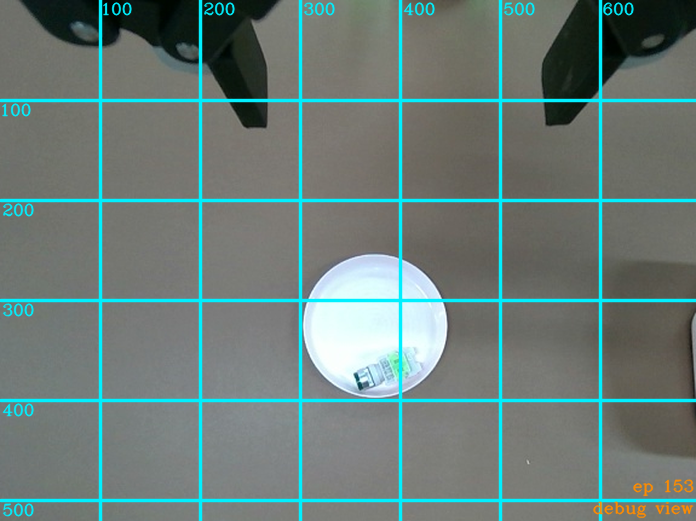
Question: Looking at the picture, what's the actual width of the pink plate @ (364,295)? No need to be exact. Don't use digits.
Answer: Nineteen centimetres

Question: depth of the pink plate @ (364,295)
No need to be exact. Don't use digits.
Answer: Sixty-two centimetres

